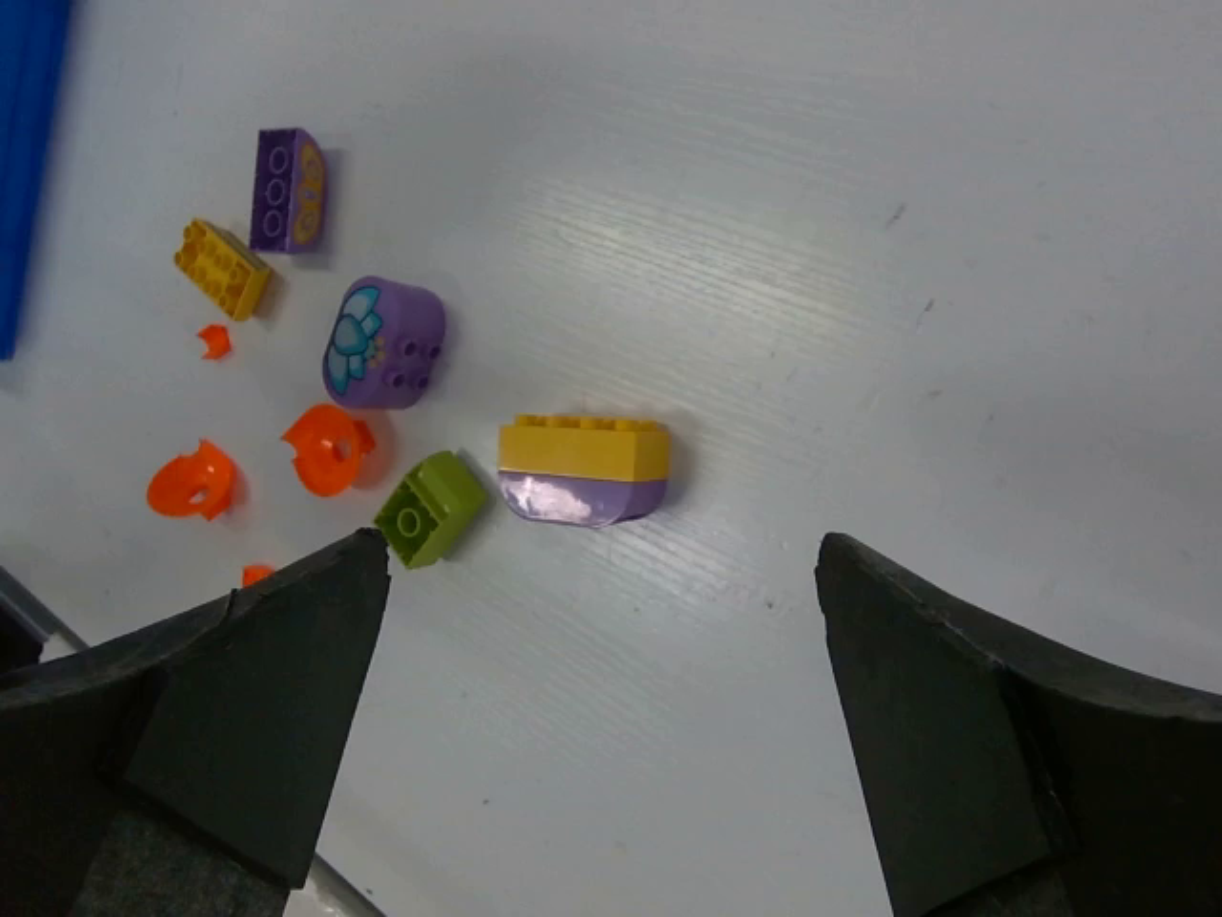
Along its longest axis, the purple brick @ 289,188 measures 0.06 m.
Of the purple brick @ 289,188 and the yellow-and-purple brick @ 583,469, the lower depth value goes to the yellow-and-purple brick.
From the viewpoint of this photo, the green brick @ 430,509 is 0.34 m away.
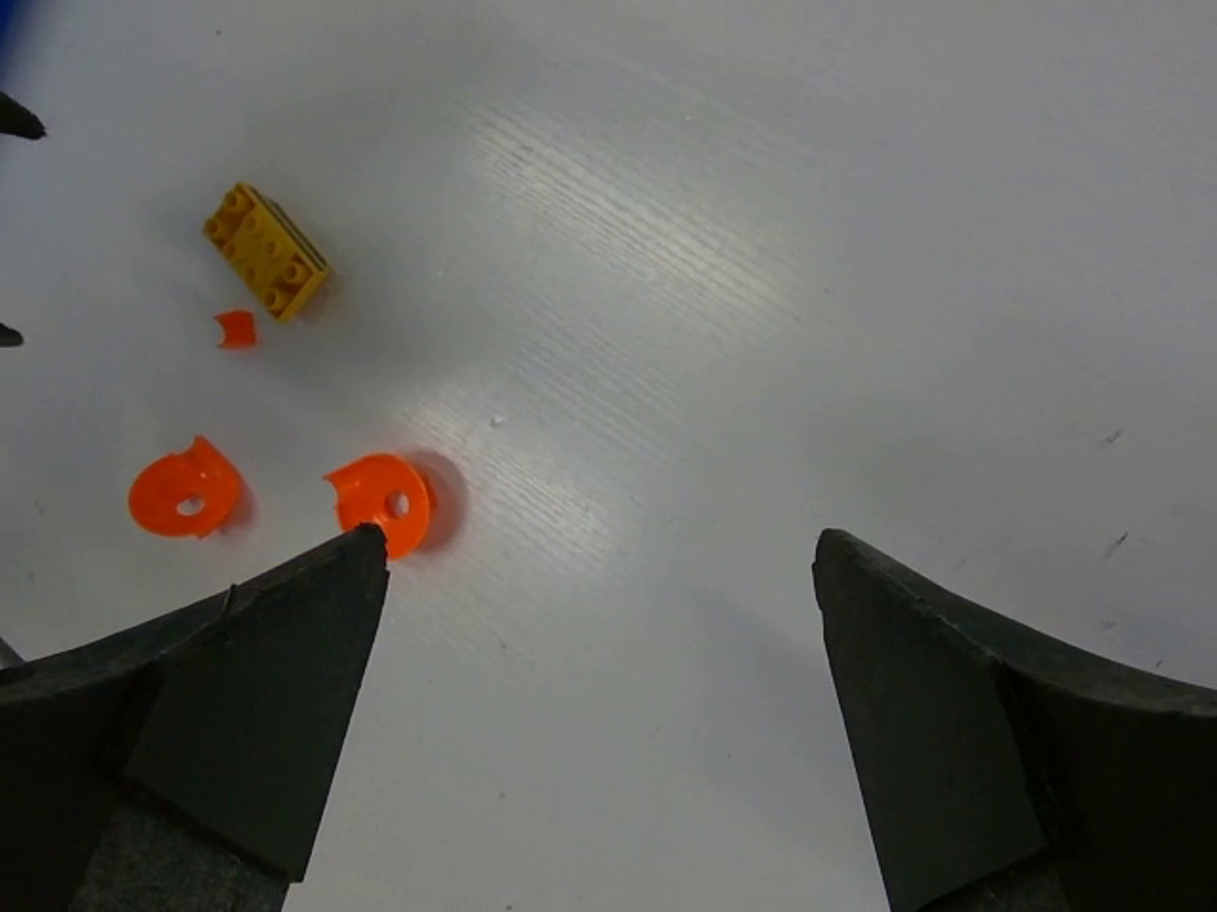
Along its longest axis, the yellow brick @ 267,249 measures 0.06 m.
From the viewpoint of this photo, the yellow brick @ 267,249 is 0.34 m away.
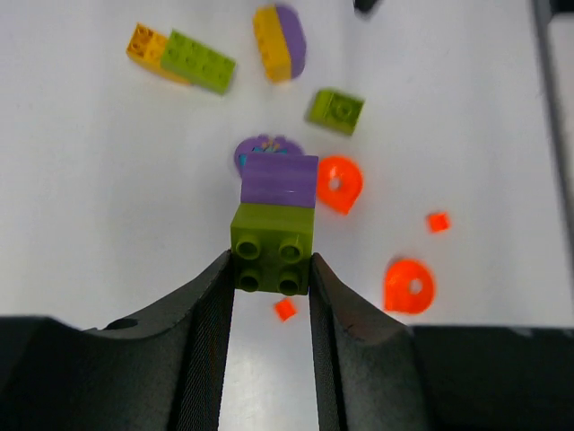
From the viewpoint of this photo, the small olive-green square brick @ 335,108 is 0.33 m away.
